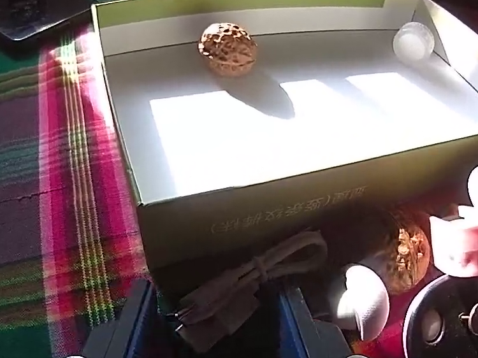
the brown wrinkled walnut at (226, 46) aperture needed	3.2 cm
